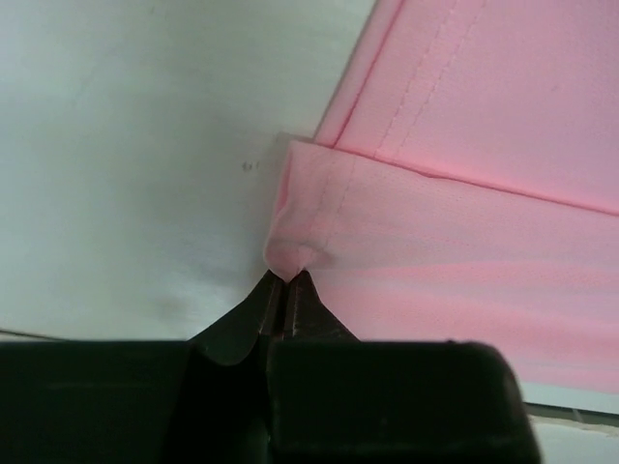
line length the surface at [604, 179] to the surface at [84, 173]: 16.6 centimeters
est. distance the surface at [239, 290] to the surface at [128, 167]: 6.9 centimeters
depth to the surface at [84, 173]: 12.0 centimeters
